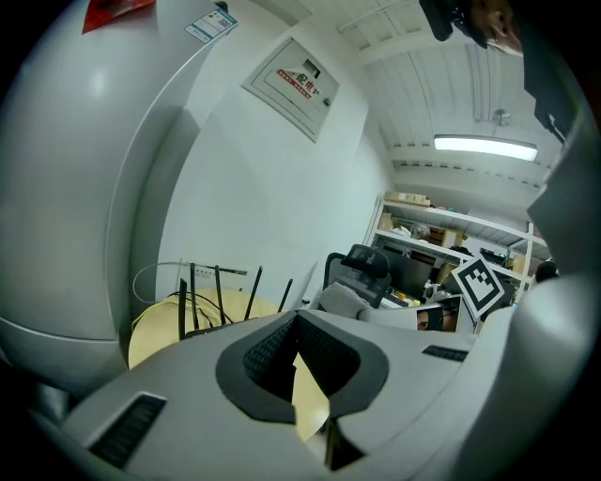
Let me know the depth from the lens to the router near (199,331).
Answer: 0.28 m
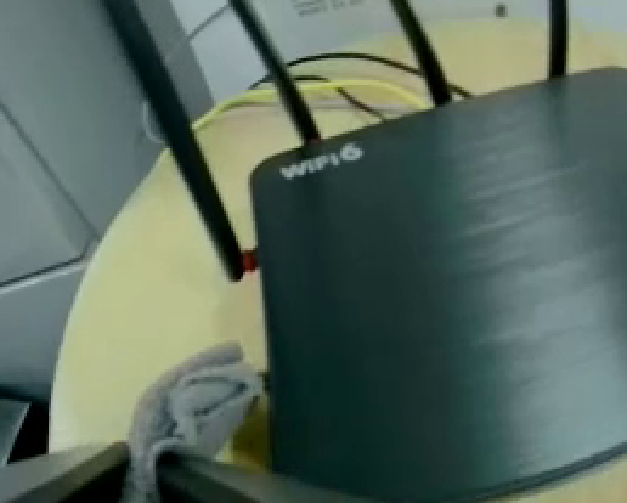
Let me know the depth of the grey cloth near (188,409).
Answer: 0.11 m
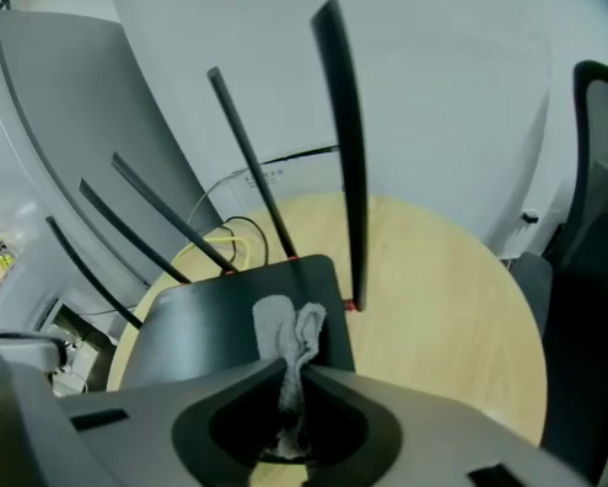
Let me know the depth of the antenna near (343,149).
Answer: 0.08 m
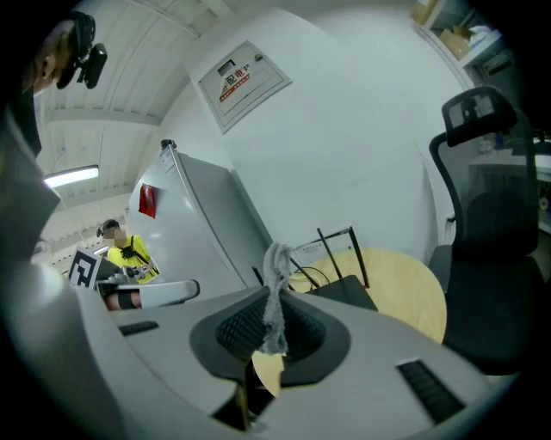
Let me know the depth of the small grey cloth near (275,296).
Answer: 0.10 m
